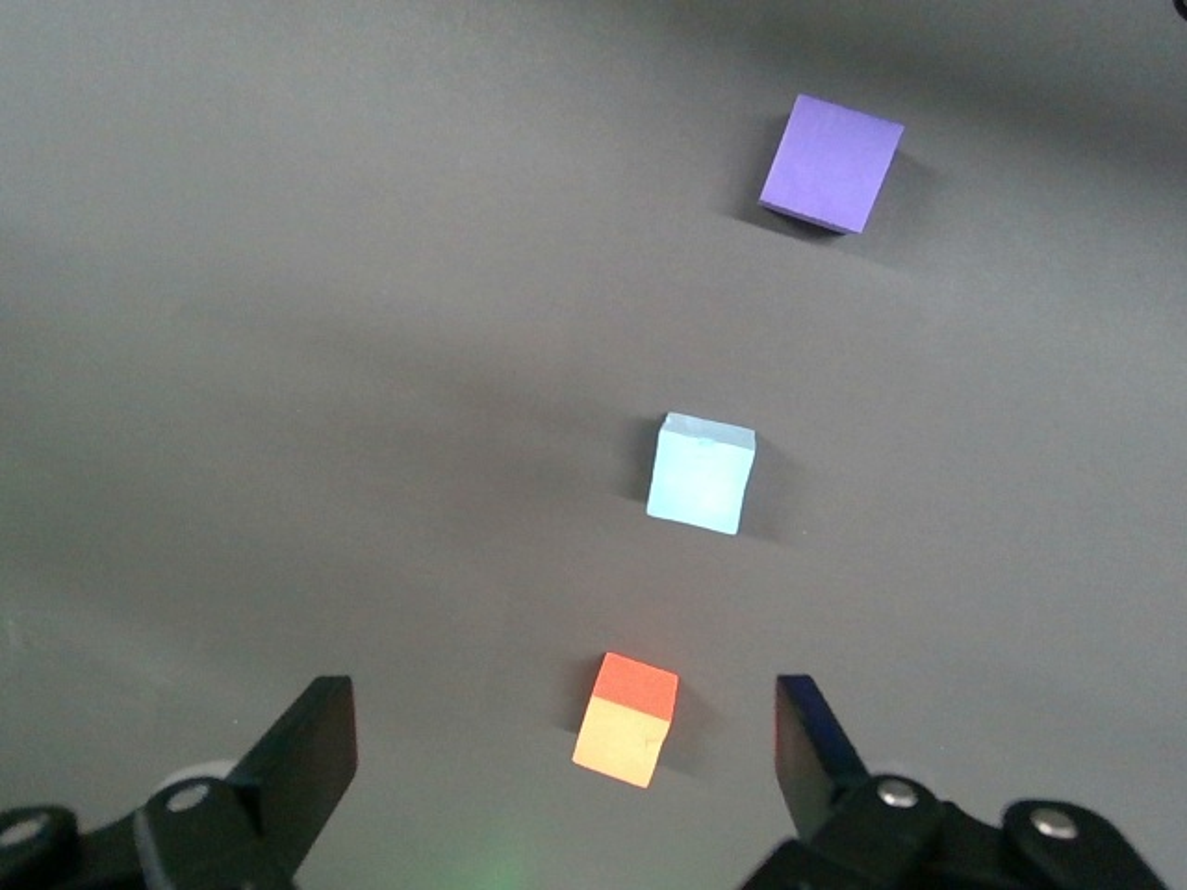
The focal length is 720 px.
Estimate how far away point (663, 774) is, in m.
0.597
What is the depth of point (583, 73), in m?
0.468
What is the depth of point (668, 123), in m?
0.466
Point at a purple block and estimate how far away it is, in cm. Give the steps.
Pixel: (835, 152)
Endpoints: (779, 146), (881, 183)
Size in the image = √((881 - 779)² + (183 - 146)²) = 109 px
Physical size ≈ 6.1 cm
Depth = focal length × physical size / size in the image = 720 × 6.1 / 109 = 40.3 cm
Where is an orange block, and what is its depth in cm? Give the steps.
Pixel: (627, 714)
Endpoints: (609, 774), (646, 663)
Size in the image = √((646 - 609)² + (774 - 663)²) = 117 px
Physical size ≈ 8.6 cm
Depth = focal length × physical size / size in the image = 720 × 8.6 / 117 = 52.9 cm
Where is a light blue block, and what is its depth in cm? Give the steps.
Pixel: (701, 455)
Endpoints: (655, 463), (745, 483)
Size in the image = √((745 - 655)² + (483 - 463)²) = 92 px
Physical size ≈ 5.9 cm
Depth = focal length × physical size / size in the image = 720 × 5.9 / 92 = 46.2 cm
